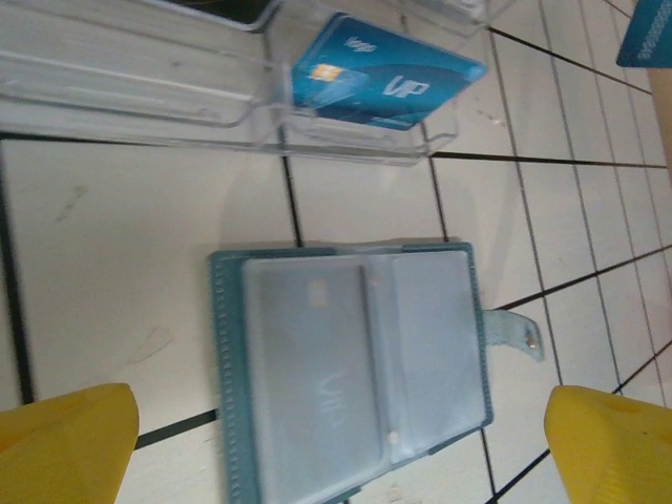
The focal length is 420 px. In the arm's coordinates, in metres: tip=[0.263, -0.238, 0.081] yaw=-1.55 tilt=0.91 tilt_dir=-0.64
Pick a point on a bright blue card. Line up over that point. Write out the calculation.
Bright blue card: at (383, 80)
Spot straight below the gripper: (221, 383)
Offset right in the image ≈ 0.048 m
Offset up in the image ≈ 0.121 m
Image right, in the arm's axes = (cos(yaw), sin(yaw)) = (cos(-1.55), sin(-1.55)) = (0.021, -1.000)
Image up, in the arm's axes = (-sin(yaw), cos(yaw)) = (1.000, 0.021)
Move = offset right × image right + offset up × image up = 0.048 × (0.021, -1.000) + 0.121 × (1.000, 0.021) = (0.122, -0.045) m
Target = tip + move = (0.263, -0.238) + (0.122, -0.045) = (0.385, -0.283) m
Length of the move = √(0.122² + (-0.045)²) = 0.130 m
Lined up before the move (within 0.02 m)? 0.130 ≥ 0.02, so no
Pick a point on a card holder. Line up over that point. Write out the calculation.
Card holder: at (352, 368)
Spot straight below the gripper: (221, 383)
Offset right in the image ≈ 0.055 m
Offset up in the image ≈ 0.005 m
Image right, in the arm's axes = (cos(yaw), sin(yaw)) = (cos(-1.55), sin(-1.55)) = (0.021, -1.000)
Image up, in the arm's axes = (-sin(yaw), cos(yaw)) = (1.000, 0.021)
Move = offset right × image right + offset up × image up = 0.055 × (0.021, -1.000) + 0.005 × (1.000, 0.021) = (0.006, -0.055) m
Target = tip + move = (0.263, -0.238) + (0.006, -0.055) = (0.269, -0.293) m
Length of the move = √(0.006² + (-0.055)²) = 0.055 m
Lined up before the move (within 0.02 m)? 0.055 ≥ 0.02, so no
